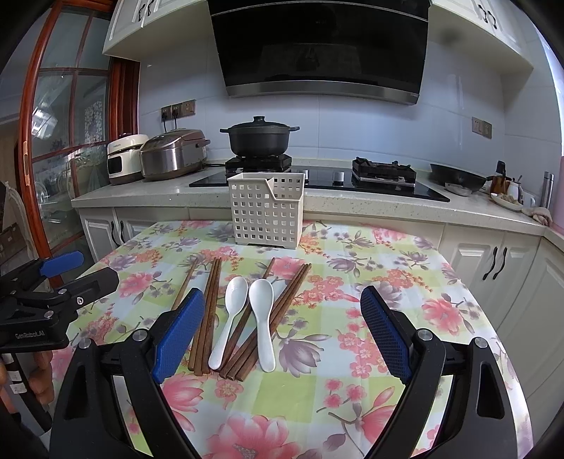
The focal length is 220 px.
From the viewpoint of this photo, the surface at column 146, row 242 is 49.6 cm away.
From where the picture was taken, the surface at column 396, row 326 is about 7.7 cm away.
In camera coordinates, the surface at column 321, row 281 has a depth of 35.3 cm.
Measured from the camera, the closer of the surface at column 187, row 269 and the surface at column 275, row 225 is the surface at column 187, row 269.
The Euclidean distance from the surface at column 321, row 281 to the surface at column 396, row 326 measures 28.0 cm.
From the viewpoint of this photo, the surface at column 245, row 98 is 95.4 cm away.
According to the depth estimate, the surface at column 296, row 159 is 103.6 cm from the camera.
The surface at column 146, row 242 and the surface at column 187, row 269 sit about 21.8 cm from each other.
